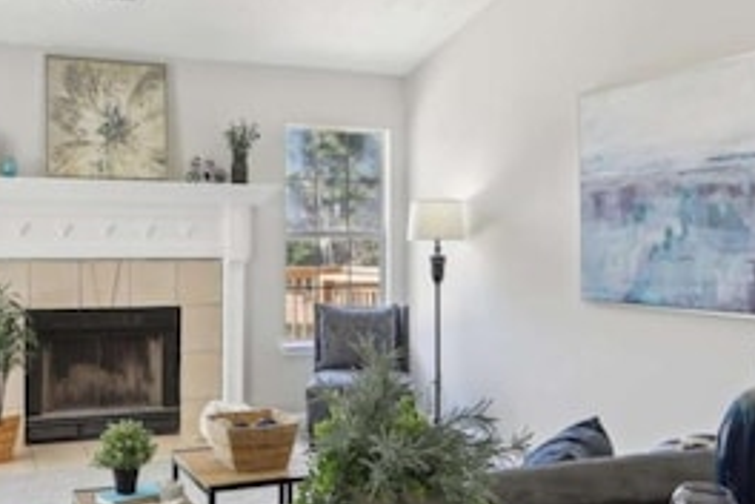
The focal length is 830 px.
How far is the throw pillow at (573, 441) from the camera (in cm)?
237.1
